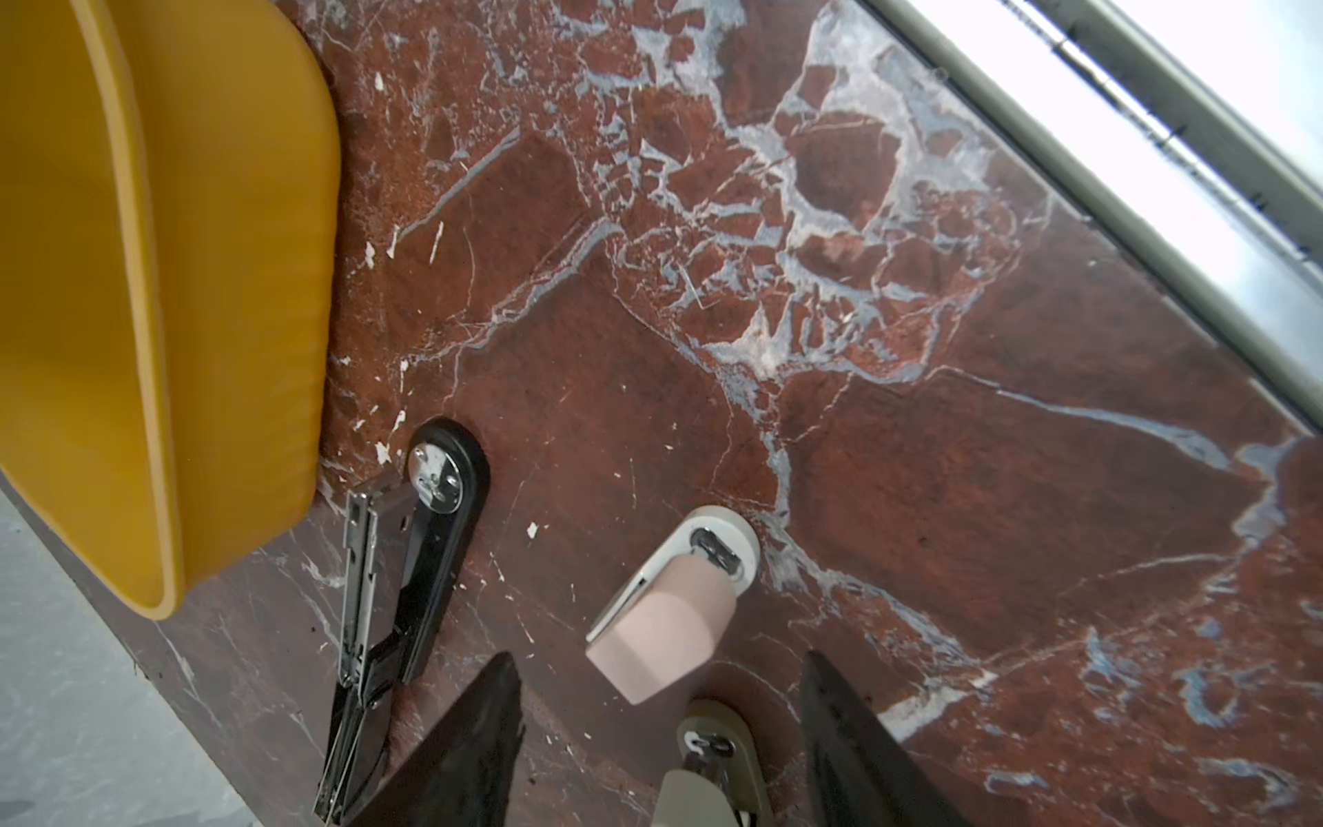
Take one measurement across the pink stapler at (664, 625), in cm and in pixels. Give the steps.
Physical span ≈ 6.1 cm
Edge pixels: (611, 684), (751, 529)
Apparent span = √((751 - 611)² + (684 - 529)²) = 209 px
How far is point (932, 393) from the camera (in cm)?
11.7
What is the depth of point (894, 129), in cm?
10.5
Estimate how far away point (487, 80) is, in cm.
14.0
